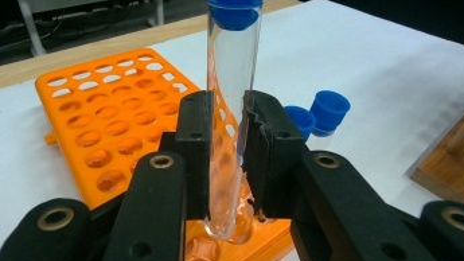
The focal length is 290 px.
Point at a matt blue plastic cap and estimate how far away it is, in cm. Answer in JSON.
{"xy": [330, 105], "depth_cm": 13.7}
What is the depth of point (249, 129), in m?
0.089
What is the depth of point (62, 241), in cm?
5.2
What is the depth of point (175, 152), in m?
0.080
